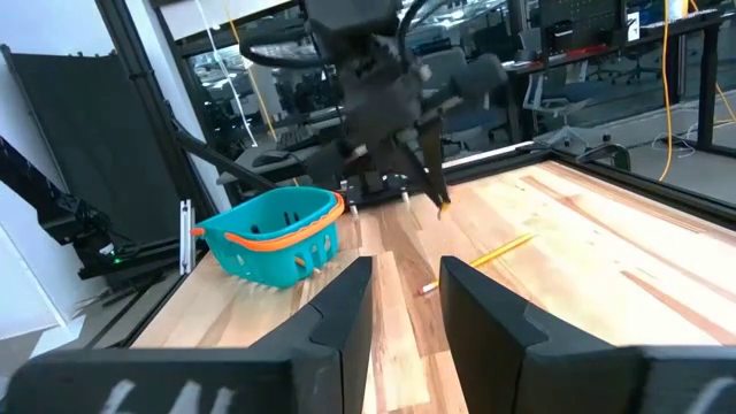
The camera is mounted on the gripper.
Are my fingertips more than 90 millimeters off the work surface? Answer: Yes.
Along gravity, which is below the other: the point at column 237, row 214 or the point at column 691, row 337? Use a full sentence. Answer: Of the point at column 237, row 214 and the point at column 691, row 337, the point at column 691, row 337 is lower.
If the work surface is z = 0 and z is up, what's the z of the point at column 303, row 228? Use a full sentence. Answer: Relative to the work surface, the height of the point at column 303, row 228 is 90 millimeters.
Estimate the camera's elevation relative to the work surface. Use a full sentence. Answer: The camera is 255 millimeters above the work surface.
